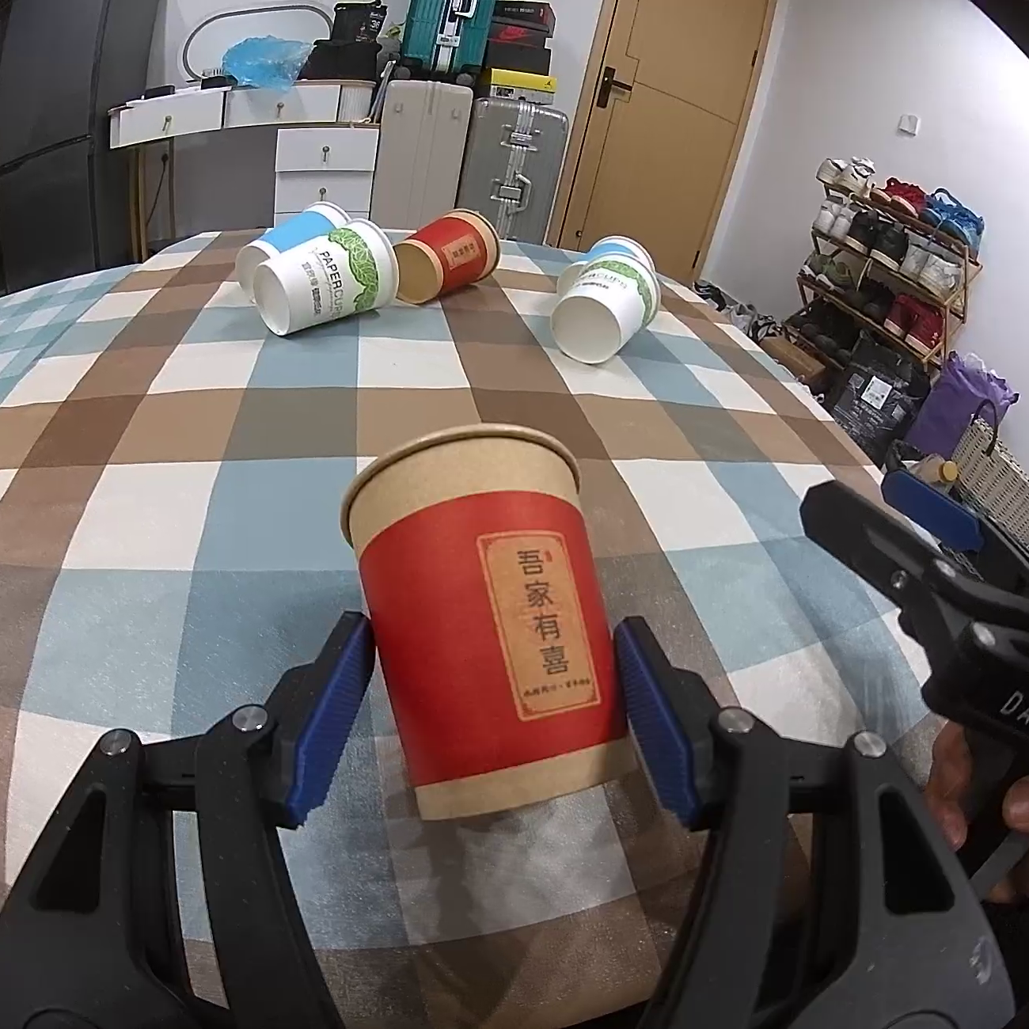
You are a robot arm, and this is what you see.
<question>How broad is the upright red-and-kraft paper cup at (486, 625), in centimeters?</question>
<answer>5.4</answer>
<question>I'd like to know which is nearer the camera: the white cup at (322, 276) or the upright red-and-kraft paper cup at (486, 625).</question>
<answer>upright red-and-kraft paper cup</answer>
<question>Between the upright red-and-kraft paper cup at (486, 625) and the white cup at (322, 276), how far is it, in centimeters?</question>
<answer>26.9</answer>
